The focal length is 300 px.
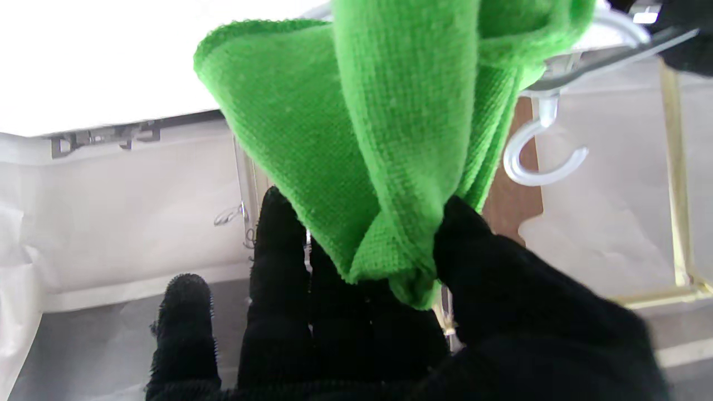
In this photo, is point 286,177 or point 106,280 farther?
point 106,280

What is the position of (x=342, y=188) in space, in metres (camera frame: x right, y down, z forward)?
(-0.002, -0.005, 0.089)

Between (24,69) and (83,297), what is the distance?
0.39 m

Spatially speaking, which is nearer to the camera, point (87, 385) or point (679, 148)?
point (679, 148)

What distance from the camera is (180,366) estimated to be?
93 millimetres

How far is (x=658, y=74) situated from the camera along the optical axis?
0.61m

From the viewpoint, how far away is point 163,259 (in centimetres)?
57.1

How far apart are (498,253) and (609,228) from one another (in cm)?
70.5

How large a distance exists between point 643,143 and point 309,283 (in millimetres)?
799

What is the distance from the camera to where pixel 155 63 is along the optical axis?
38.5cm

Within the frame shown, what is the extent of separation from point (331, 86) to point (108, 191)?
650 mm

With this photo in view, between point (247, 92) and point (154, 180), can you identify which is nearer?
point (247, 92)

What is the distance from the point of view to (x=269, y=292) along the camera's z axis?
10.3cm

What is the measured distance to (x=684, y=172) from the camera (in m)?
0.33

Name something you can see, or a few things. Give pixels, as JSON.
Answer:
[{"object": "hook", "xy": [528, 177]}]

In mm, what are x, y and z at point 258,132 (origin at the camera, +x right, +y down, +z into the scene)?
(-25, -20, 85)

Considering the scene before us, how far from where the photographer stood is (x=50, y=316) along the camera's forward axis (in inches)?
20.86

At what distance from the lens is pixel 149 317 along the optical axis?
1.850 ft
